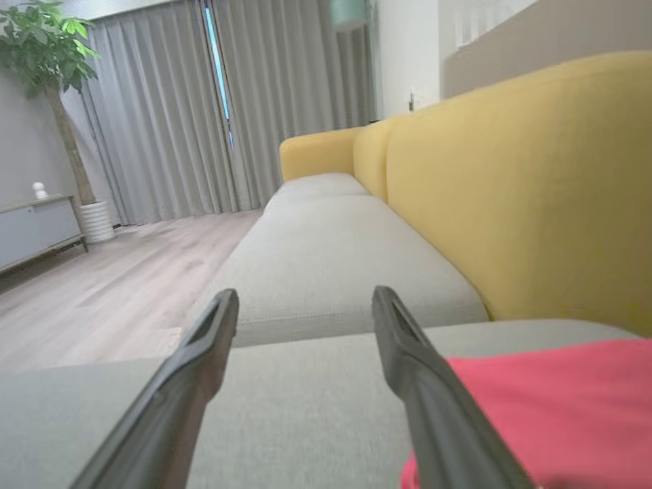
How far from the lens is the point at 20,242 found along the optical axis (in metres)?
2.036

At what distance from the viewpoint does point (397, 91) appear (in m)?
2.490

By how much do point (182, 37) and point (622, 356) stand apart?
4.016m

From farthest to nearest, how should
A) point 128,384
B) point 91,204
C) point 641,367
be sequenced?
point 91,204, point 128,384, point 641,367

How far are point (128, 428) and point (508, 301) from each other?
2.012 feet

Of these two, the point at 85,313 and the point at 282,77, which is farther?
the point at 282,77

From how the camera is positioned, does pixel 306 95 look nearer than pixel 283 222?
No

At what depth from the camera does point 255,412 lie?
0.944ft

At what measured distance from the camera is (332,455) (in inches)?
9.41

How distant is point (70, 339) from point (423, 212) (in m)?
1.406

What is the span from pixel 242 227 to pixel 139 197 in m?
1.615

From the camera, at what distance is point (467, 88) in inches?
55.33

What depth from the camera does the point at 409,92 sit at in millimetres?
2196

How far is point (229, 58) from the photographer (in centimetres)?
333.4

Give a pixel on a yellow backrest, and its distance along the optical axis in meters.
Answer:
(545, 190), 0.484 meters

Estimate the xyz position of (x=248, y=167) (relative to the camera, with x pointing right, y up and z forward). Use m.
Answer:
(-0.828, 0.823, 3.609)

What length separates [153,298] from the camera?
1.560 metres

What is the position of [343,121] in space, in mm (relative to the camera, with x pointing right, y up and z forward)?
(176, 1238, 3524)
